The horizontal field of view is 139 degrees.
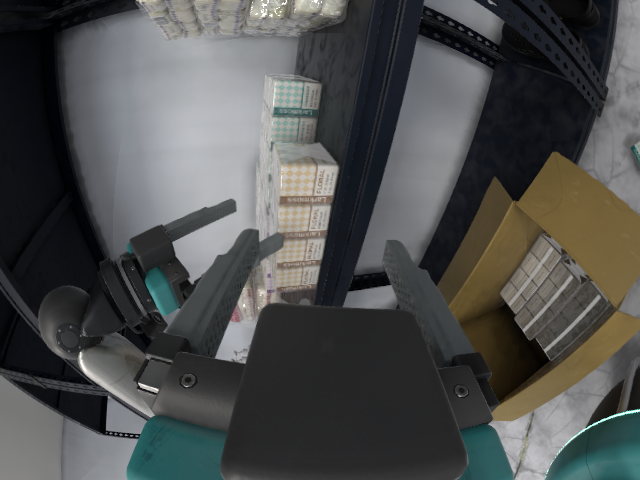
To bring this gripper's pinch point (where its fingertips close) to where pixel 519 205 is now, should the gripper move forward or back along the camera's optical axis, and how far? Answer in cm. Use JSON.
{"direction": "forward", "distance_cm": 19.0}

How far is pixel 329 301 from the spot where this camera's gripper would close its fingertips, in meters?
0.299

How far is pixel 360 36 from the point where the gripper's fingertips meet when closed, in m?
0.214

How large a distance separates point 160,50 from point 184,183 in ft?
1.105

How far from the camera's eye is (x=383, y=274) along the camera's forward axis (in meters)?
1.073

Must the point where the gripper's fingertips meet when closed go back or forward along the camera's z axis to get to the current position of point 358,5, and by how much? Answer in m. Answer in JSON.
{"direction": "forward", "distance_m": 0.029}

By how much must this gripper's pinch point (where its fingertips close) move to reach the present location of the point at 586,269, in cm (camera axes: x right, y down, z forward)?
(38.3, 3.9, 7.1)

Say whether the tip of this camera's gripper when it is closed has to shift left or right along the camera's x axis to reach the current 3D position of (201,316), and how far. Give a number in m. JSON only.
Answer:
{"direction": "left", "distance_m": 0.044}

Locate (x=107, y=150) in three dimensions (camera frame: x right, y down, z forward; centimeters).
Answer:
(-52.0, -21.9, 47.3)

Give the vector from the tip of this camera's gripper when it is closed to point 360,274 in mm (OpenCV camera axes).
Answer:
(158, 132, 860)

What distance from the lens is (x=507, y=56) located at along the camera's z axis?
1.623 feet

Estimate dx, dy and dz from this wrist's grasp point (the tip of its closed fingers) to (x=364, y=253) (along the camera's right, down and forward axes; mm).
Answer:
(161, 45, 786)

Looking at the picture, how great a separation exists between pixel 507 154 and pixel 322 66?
0.596 meters

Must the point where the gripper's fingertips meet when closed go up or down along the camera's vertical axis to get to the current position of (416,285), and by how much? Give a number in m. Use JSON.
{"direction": "down", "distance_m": 0.018}

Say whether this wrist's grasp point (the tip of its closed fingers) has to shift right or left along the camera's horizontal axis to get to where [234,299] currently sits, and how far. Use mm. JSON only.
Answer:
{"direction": "left", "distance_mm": 40}

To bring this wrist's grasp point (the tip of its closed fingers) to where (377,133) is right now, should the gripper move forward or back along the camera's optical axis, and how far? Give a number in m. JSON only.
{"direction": "forward", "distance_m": 0.098}

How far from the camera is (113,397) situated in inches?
21.06

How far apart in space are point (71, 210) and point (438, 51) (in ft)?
3.505

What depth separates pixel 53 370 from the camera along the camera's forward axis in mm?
690

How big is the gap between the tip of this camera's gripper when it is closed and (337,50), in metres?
0.253
